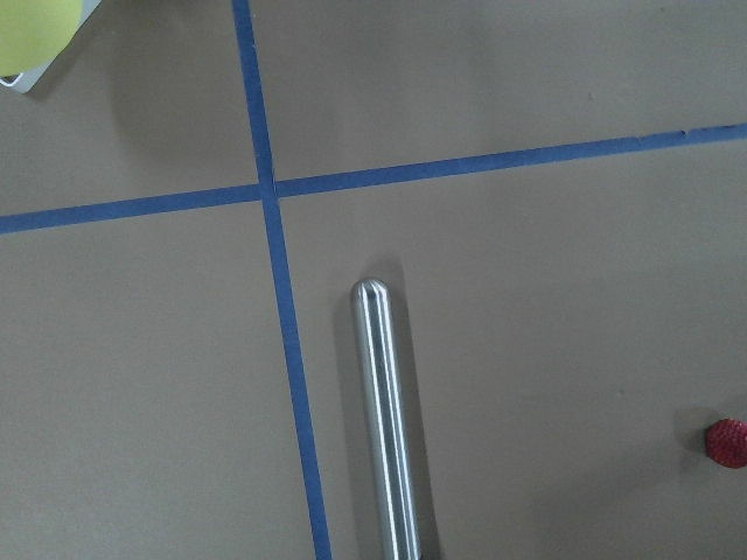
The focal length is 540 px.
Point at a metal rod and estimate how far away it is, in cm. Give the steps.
Location: (371, 306)
Edges: (368, 422), (402, 418)
Size in the image = √((402 - 368)² + (422 - 418)²) = 34 px
True size ≈ 2.1 cm
Distance from the camera = focal length · true size / size in the image = 540 · 2.1 / 34 = 33.4 cm
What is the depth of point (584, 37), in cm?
33.4
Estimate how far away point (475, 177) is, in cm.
33.5
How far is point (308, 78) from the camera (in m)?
0.321
